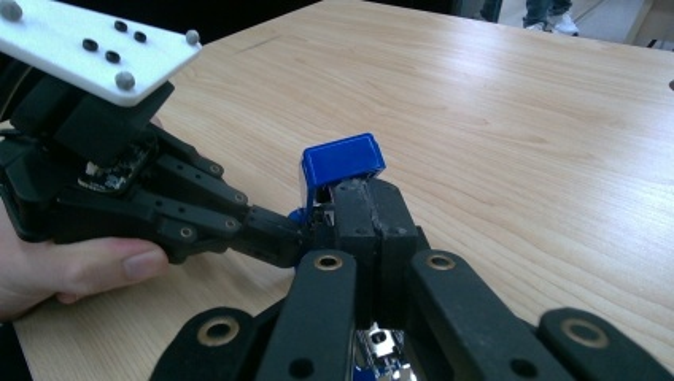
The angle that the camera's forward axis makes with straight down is 47°.
